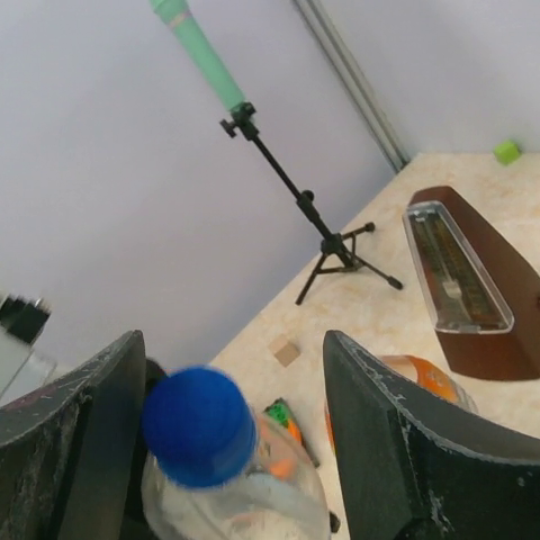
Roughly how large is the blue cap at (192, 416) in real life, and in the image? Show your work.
True size ≈ 3.1 cm
Endpoints: (168, 377), (230, 479)
Apparent size = sqrt((230 - 168)^2 + (479 - 377)^2) = 119 px
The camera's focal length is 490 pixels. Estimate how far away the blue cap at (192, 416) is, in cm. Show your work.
Depth = focal length * true size / apparent size = 490 * 3.1 / 119 = 12.8 cm
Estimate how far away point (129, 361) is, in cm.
12.4
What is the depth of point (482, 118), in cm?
75.3
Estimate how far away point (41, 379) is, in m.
0.160
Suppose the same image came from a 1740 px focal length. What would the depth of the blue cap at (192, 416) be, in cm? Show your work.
Depth = focal length * true size / apparent size = 1740 * 3.1 / 119 = 45.3 cm
